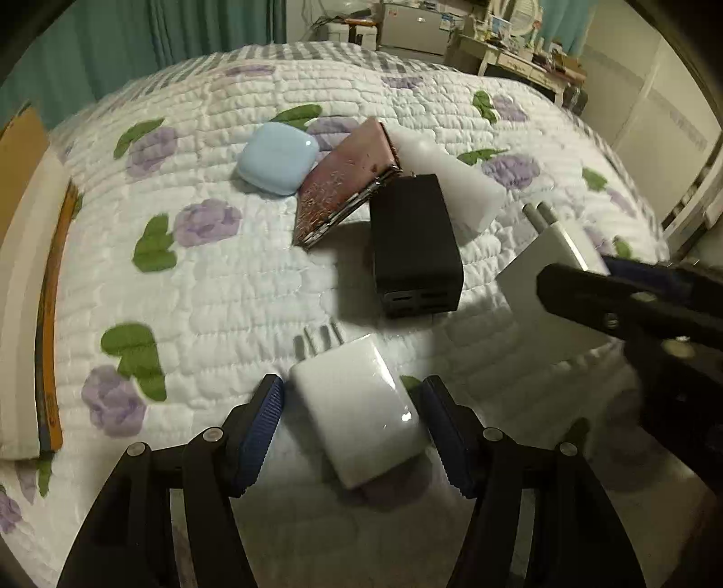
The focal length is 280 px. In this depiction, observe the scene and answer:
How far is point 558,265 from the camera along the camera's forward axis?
0.262 ft

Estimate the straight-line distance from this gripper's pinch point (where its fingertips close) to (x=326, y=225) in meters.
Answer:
0.079

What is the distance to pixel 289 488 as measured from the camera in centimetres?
9.5

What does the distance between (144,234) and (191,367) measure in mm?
96

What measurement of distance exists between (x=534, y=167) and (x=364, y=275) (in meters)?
0.160

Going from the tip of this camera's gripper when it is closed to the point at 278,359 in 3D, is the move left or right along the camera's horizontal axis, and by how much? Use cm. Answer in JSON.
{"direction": "left", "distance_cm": 3.1}

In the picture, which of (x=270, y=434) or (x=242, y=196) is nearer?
(x=270, y=434)

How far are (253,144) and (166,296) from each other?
11.4 centimetres

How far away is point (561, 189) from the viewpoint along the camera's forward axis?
0.142 meters

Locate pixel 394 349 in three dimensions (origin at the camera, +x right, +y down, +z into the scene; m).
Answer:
(0.021, 0.019, 0.129)

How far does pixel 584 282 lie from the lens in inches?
2.68

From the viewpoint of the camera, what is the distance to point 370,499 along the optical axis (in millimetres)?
96

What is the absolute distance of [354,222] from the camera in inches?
6.13

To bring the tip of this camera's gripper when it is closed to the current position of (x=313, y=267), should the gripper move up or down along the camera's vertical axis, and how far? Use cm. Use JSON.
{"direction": "up", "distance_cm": 5.6}

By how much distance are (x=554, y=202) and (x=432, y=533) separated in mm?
205

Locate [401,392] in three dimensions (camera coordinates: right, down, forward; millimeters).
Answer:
(21, 34, 108)

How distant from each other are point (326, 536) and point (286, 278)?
0.401 ft

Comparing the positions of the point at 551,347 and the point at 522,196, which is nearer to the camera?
the point at 551,347

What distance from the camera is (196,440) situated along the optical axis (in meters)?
0.070

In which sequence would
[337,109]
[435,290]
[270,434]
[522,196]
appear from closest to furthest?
[270,434] → [435,290] → [522,196] → [337,109]

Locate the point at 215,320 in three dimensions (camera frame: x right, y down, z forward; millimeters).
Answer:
(-64, 5, 121)

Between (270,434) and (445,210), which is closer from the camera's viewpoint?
(270,434)

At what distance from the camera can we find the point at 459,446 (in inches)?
2.88

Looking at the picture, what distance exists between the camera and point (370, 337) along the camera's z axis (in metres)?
0.117

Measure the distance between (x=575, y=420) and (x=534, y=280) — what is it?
69 mm

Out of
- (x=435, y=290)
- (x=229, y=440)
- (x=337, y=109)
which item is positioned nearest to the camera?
(x=229, y=440)

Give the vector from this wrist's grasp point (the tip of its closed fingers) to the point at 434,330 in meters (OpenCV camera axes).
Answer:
(0.043, -0.024, 0.005)
